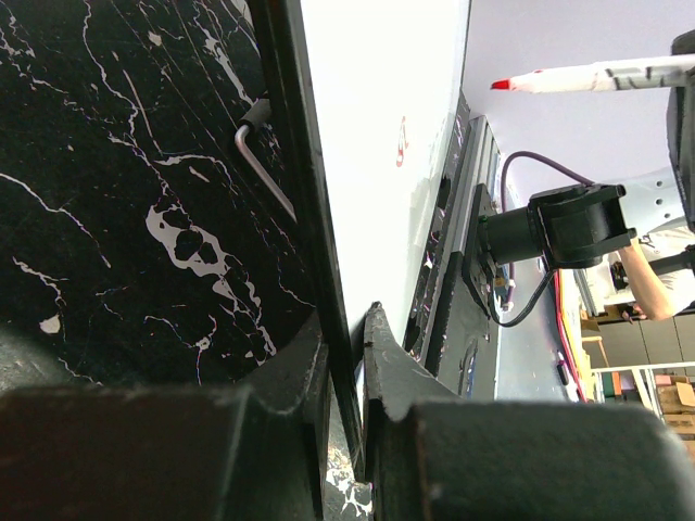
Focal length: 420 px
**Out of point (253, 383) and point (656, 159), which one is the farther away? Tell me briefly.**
Point (656, 159), by depth.

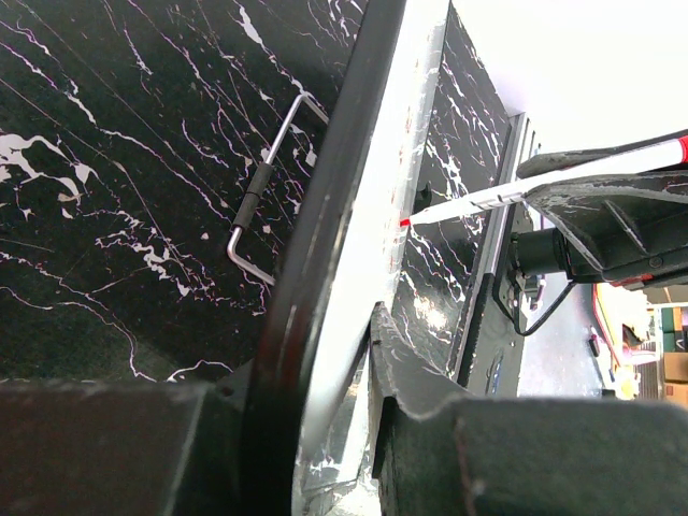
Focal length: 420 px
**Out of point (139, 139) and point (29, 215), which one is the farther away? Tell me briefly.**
Point (139, 139), by depth.

